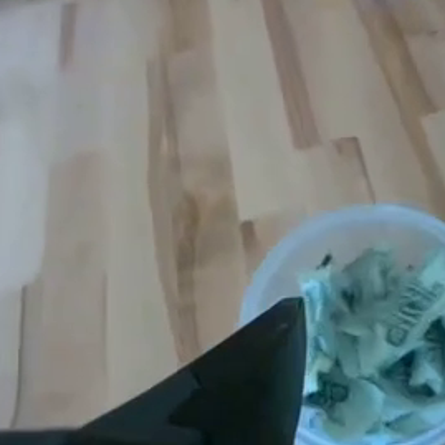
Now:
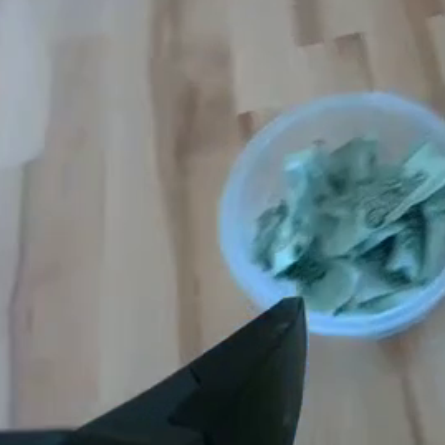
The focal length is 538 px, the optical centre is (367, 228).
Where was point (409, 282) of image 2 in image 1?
[434, 395]
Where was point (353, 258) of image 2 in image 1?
[376, 377]
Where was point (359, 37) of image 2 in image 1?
[357, 139]
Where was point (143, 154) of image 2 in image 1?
[145, 270]
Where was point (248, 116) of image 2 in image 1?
[251, 225]
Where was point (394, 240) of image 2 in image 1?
[415, 354]
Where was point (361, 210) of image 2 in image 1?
[380, 328]
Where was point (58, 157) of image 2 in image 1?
[59, 279]
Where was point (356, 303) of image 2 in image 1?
[382, 424]
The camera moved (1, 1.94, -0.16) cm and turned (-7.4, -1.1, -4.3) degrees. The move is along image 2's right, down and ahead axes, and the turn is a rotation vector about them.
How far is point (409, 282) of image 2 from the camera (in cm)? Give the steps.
In image 1: (434, 395)
Lens distortion: small
Corrected for the turn = (434, 395) rotated by (7.4, 1.1, 4.3) degrees = (432, 326)
Parallax in y = 326 - 282 = 44 px
Pixels from centre = 326 - 228 = 98 px
Depth = (focal length * move down - pixels from centre * move ahead) / parallax = (538 * 1.94 - 98 * (-0.16)) / 44 = (1043.72 - (-15.68)) / 44 = 1059.4 / 44 = 24.1 cm
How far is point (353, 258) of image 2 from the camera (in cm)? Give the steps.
In image 1: (376, 377)
Lens distortion: small
Corrected for the turn = (376, 377) rotated by (7.4, 1.1, 4.3) degrees = (378, 305)
Parallax in y = 305 - 258 = 47 px
Pixels from centre = 305 - 228 = 77 px
Depth = (focal length * move down - pixels from centre * move ahead) / parallax = (538 * 1.94 - 77 * (-0.16)) / 47 = (1043.72 - (-12.32)) / 47 = 1056.04 / 47 = 22.5 cm
